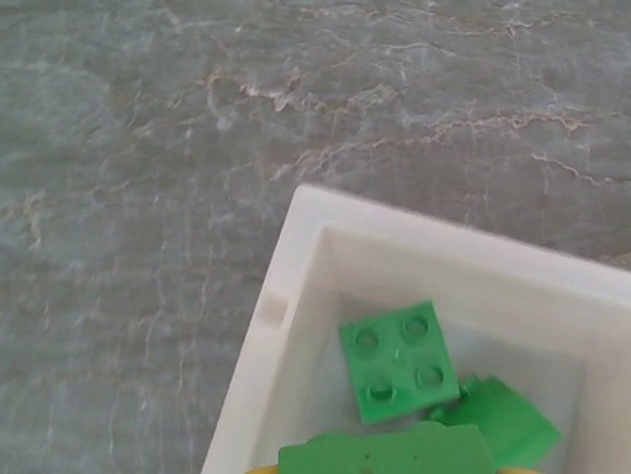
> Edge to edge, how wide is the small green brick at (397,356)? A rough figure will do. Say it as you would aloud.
Thirty-one millimetres
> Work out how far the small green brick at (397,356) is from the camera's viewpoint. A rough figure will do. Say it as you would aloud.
One hundred eighty millimetres
